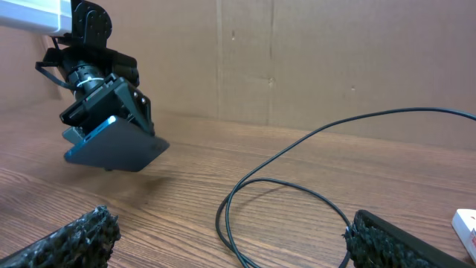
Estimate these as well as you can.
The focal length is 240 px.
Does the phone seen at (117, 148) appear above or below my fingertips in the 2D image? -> above
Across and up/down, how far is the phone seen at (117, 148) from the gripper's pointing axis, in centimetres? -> left: 15.3 cm and down: 7.6 cm
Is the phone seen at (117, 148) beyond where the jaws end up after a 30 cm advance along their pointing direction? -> nope
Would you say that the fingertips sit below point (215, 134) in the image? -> yep
